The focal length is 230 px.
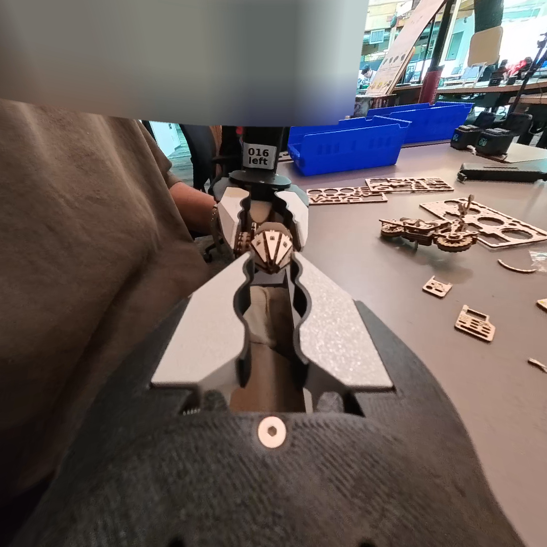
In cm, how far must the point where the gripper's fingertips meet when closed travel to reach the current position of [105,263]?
13.0

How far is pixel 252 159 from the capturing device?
10.94 inches

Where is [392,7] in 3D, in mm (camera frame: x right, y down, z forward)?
(2211, -4949, 4266)

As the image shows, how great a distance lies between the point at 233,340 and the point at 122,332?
16.9 cm

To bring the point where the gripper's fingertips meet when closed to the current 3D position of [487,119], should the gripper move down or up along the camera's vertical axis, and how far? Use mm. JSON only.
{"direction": "up", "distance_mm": 432}

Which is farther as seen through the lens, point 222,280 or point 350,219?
point 350,219

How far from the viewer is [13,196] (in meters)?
0.124

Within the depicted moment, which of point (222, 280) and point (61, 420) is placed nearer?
point (222, 280)

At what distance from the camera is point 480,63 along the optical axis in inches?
78.86

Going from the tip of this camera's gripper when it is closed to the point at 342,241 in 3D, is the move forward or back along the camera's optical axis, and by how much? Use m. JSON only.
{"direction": "forward", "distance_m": 0.218}

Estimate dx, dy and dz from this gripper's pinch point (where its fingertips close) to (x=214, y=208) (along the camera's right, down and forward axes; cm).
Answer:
(-8.7, -8.2, 19.0)

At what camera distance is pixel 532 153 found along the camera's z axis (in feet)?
2.017

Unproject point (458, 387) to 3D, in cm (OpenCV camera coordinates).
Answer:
(14.8, 9.2, 18.4)

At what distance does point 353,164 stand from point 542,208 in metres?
0.396

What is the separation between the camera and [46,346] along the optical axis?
0.130 metres

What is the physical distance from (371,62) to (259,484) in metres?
6.556

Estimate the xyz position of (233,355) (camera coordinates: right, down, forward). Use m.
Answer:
(-0.012, 0.025, 0.070)

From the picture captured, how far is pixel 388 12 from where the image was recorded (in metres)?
4.274

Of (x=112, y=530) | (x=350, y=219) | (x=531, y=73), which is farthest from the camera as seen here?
(x=531, y=73)

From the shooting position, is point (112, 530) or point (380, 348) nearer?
point (112, 530)

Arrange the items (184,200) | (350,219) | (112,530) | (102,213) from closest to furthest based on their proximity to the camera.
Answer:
(112,530)
(102,213)
(184,200)
(350,219)

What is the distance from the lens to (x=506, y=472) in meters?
0.143

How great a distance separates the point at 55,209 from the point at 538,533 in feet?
1.094

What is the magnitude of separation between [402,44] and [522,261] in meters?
1.347

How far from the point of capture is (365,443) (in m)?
0.048

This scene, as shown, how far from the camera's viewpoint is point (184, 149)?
444.4cm

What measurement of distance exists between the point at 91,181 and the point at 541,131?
9.301 feet
